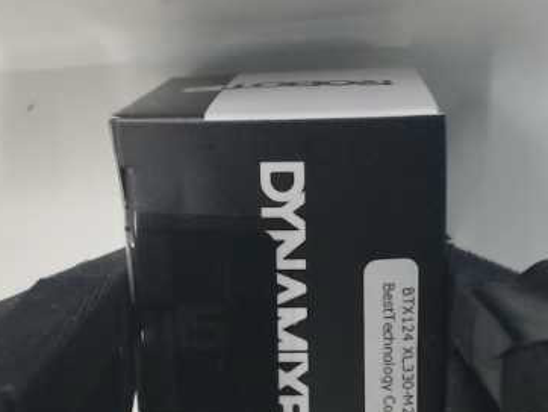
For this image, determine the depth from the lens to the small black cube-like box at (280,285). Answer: 0.137 m
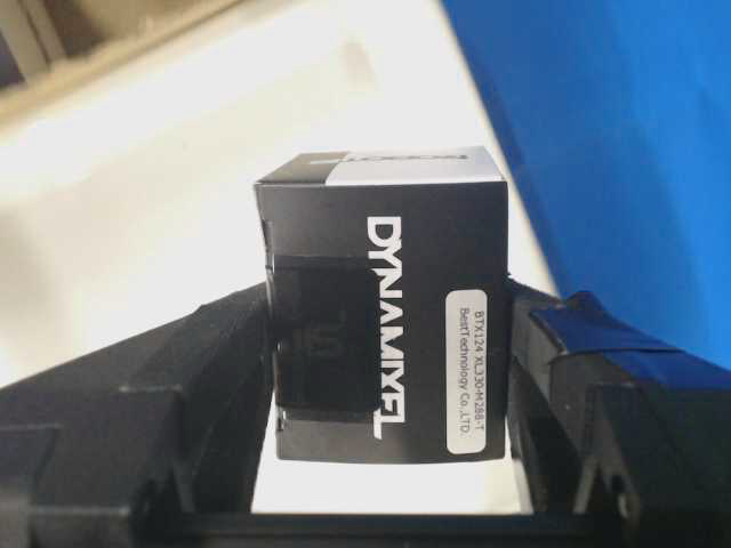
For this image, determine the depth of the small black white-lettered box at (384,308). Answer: 0.138 m
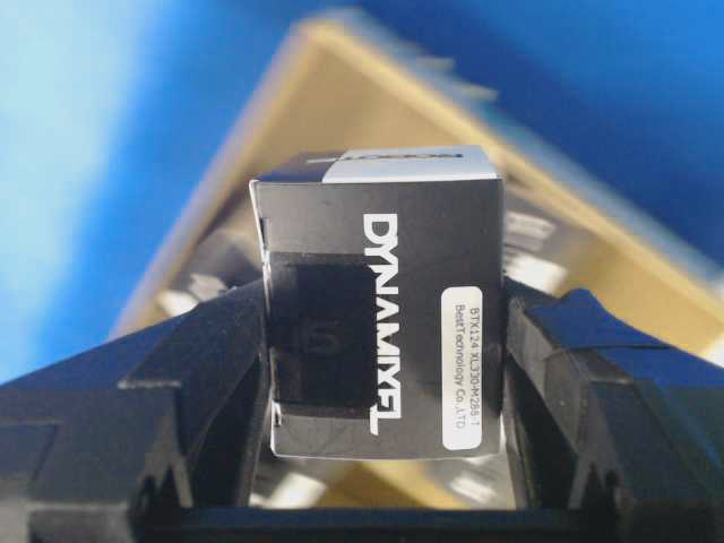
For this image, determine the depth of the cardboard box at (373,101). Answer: 0.296 m
